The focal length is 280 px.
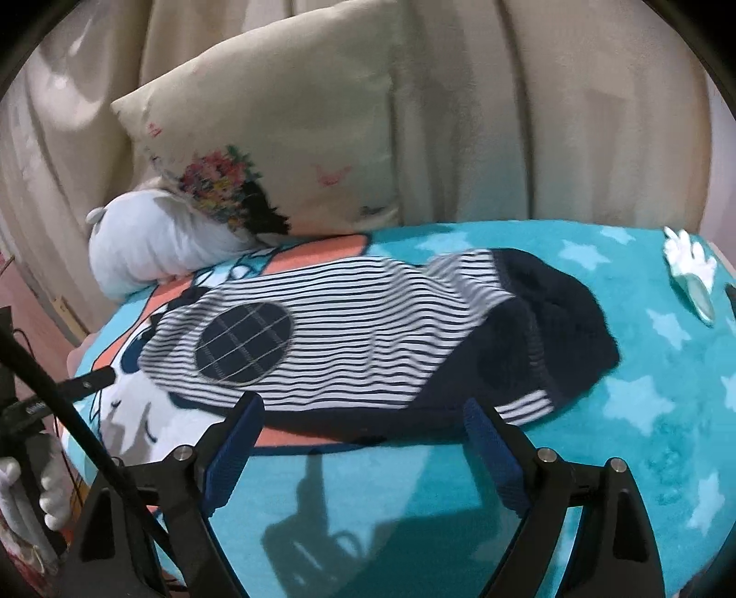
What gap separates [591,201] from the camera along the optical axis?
262 mm

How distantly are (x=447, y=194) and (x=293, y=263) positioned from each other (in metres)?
0.212

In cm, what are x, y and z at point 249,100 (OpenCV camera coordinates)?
(-10.6, -19.7, 18.8)

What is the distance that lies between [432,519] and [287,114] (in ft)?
1.062

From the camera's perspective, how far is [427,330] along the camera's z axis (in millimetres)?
184

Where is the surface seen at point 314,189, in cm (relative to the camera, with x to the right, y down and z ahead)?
(-5.5, -13.7, 28.4)

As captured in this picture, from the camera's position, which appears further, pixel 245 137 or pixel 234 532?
pixel 245 137

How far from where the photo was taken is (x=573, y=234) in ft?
0.846

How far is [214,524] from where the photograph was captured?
0.434ft

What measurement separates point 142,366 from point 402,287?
28.2cm

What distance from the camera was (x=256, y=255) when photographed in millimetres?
383

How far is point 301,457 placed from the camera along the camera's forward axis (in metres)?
0.162

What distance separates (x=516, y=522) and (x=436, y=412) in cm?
8.1

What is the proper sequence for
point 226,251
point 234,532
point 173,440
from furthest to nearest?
point 226,251 → point 173,440 → point 234,532

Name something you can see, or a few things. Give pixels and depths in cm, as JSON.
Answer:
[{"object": "blanket", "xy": [460, 506], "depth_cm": 11.8}, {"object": "pants", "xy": [368, 322], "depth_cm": 21.4}]

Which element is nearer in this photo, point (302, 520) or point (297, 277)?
point (302, 520)

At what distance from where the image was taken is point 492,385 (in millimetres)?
147

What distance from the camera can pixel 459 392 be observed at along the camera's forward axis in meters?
0.149
